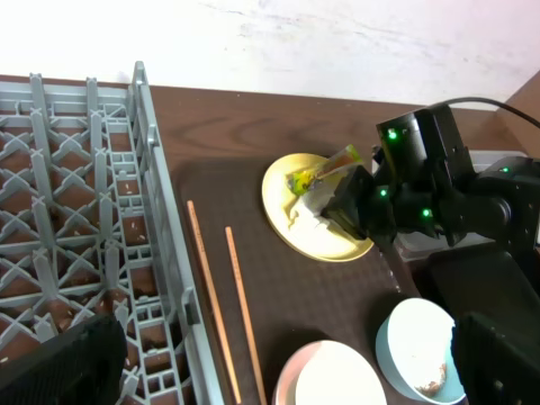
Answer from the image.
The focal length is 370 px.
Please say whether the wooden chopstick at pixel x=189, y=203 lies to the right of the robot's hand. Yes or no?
No
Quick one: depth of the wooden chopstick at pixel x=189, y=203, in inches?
About 18.2 inches
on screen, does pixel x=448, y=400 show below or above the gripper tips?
Below
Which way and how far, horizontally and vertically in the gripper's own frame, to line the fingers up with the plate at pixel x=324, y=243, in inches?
Right by 2.2 inches, down by 8.0 inches
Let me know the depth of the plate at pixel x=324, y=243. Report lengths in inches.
About 20.1 inches
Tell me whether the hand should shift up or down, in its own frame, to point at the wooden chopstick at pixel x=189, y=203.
Down
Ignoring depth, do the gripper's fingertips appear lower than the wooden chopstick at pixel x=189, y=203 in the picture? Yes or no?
Yes
